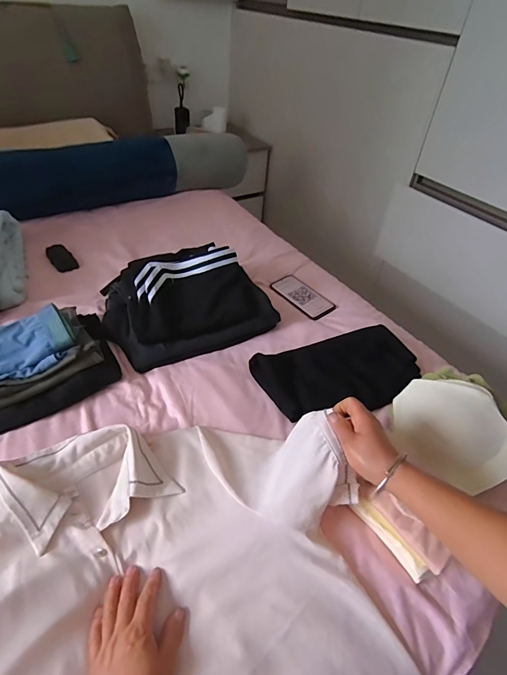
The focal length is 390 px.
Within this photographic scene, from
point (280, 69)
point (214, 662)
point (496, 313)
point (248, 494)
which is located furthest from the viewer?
point (280, 69)

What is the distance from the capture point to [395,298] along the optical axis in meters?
1.488

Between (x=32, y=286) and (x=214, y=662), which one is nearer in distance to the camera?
(x=214, y=662)

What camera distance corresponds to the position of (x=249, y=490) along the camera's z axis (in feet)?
1.914

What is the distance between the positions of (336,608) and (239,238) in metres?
0.900

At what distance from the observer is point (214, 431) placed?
64.4 cm

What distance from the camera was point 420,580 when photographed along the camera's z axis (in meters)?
0.515

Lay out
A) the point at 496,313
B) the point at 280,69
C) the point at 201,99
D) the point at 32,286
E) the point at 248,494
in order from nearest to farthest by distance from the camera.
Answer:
the point at 248,494, the point at 32,286, the point at 496,313, the point at 280,69, the point at 201,99

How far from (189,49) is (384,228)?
1327mm

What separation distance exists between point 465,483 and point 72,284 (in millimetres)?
898

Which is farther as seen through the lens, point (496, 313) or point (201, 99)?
point (201, 99)

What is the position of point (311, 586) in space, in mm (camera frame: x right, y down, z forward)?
(73, 312, 493)

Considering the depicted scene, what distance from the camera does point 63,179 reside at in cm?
117.9

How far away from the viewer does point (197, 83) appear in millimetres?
1947

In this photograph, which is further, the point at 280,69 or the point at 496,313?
the point at 280,69

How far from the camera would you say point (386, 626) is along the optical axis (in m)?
0.473

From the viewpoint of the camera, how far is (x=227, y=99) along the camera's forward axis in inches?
78.43

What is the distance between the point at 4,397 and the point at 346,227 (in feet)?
5.638

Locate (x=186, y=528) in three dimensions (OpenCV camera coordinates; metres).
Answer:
(-0.092, 0.260, 0.538)

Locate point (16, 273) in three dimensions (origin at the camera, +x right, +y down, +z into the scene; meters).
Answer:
(-0.549, -0.148, 0.914)

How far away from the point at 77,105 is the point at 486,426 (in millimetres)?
1732

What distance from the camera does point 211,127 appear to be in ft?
6.290

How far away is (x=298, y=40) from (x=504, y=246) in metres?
1.232
